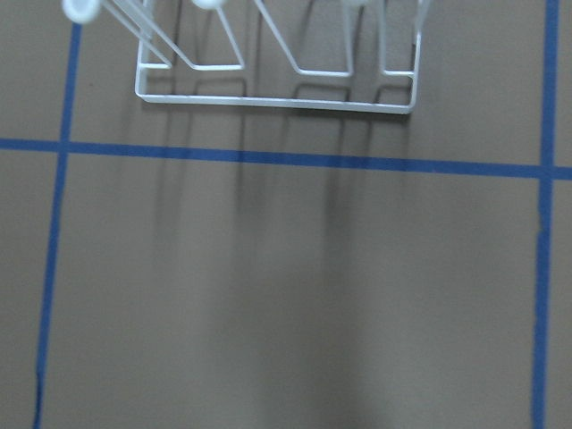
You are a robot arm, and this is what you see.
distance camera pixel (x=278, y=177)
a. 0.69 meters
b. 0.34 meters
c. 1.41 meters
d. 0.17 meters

b

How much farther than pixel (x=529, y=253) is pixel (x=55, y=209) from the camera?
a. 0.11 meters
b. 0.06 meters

b

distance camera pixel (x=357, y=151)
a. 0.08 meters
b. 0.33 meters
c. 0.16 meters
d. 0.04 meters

b

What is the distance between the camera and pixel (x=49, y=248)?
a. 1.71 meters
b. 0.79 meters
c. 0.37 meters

c

